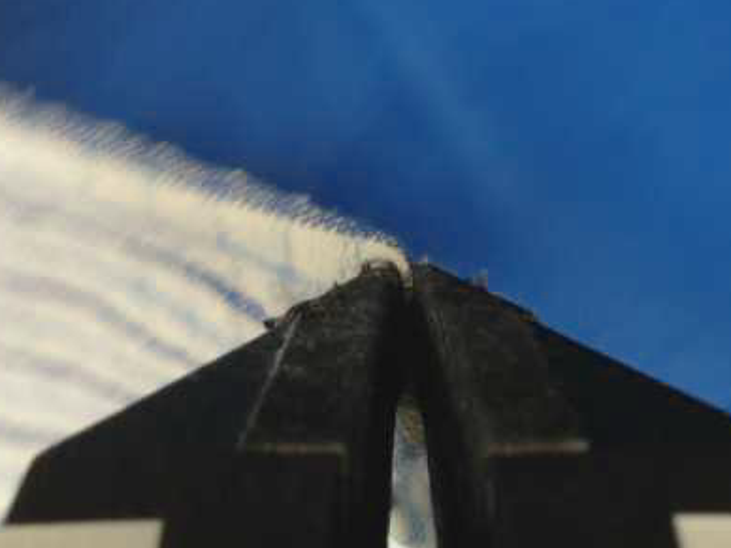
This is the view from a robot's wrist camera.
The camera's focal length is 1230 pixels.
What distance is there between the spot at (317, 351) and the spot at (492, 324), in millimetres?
~20 millimetres.

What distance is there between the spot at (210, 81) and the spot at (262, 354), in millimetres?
~241 millimetres.

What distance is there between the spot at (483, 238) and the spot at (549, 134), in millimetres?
~35 millimetres.

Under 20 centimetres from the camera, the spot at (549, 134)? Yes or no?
No.

